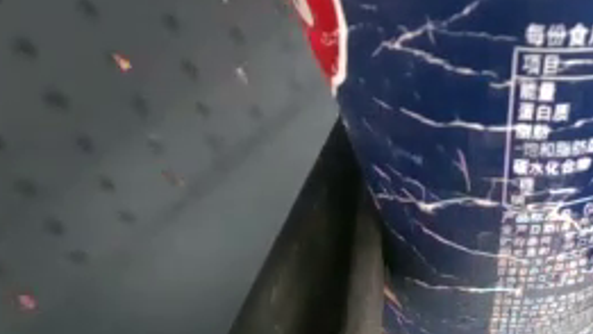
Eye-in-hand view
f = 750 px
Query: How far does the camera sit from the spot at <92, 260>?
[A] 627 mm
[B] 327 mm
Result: [B] 327 mm
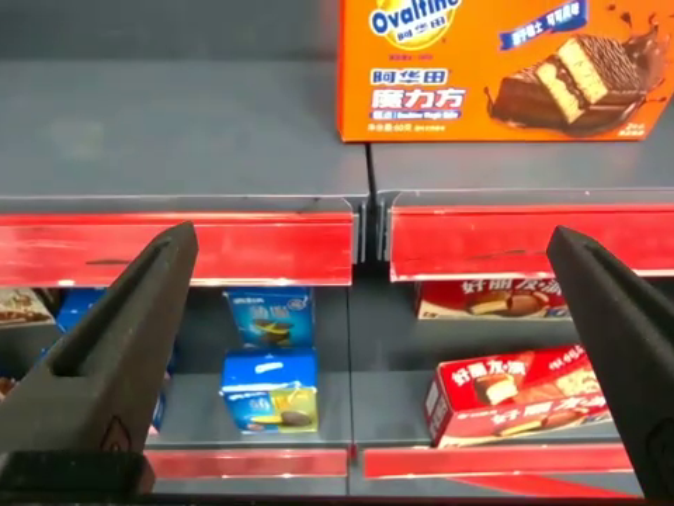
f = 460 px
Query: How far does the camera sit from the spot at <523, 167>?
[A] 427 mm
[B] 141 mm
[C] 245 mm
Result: [C] 245 mm
